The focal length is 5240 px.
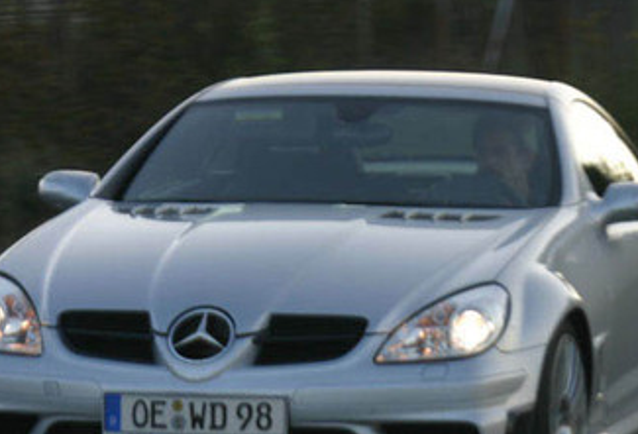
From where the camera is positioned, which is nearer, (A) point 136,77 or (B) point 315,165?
(B) point 315,165

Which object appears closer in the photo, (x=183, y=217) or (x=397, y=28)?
(x=183, y=217)

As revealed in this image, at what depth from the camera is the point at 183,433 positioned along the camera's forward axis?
47.4ft

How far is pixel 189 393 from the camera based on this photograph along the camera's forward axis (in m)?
14.4

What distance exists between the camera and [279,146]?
1692 centimetres

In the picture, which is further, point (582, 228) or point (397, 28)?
point (397, 28)

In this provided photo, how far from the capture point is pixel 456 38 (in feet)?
155

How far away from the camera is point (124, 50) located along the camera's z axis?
42.3 metres

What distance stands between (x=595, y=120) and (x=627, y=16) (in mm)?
30846

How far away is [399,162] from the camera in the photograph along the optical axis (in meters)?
16.7

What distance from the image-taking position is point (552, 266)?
50.9 ft

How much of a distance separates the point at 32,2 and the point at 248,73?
186cm

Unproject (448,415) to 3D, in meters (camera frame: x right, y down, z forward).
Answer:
(0.36, 0.55, 14.57)

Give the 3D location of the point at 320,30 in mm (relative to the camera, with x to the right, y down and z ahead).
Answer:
(16, -1569, 44142)

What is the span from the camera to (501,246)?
1537 cm

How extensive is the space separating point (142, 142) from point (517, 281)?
101 inches

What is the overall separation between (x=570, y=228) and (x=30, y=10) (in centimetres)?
2681

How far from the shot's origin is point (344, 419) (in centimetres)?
1445

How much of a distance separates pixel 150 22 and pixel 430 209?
86.7 feet

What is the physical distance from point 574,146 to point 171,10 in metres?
25.7

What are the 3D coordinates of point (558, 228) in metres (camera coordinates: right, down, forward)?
(0.73, 0.04, 15.92)

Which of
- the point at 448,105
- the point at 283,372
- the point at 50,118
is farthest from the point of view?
the point at 50,118

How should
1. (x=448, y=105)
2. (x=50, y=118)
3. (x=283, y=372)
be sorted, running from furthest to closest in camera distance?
(x=50, y=118), (x=448, y=105), (x=283, y=372)
